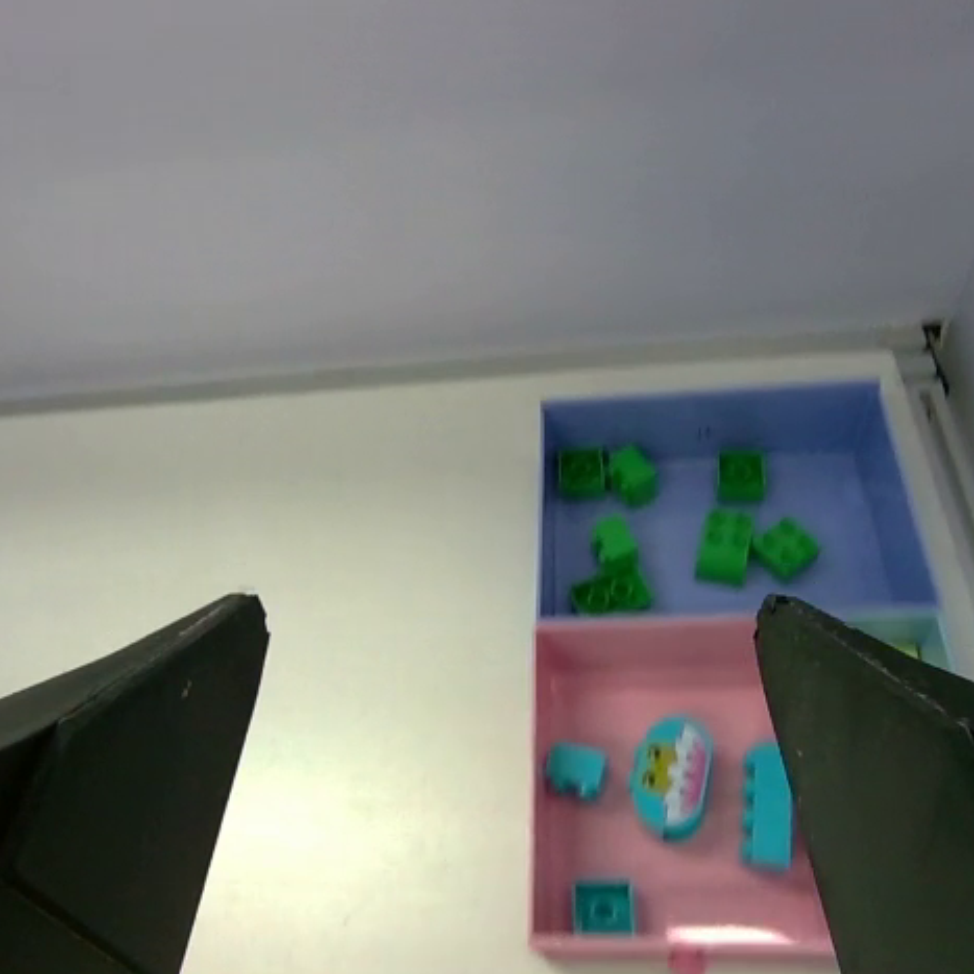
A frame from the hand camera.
- What is the current distance between the fingertips and the pink tray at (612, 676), in inches? Return JSON.
- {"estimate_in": 15.1}
- What is the current distance between the fingertips and the green brick at (785, 547), in inches? Return JSON.
- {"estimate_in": 16.7}
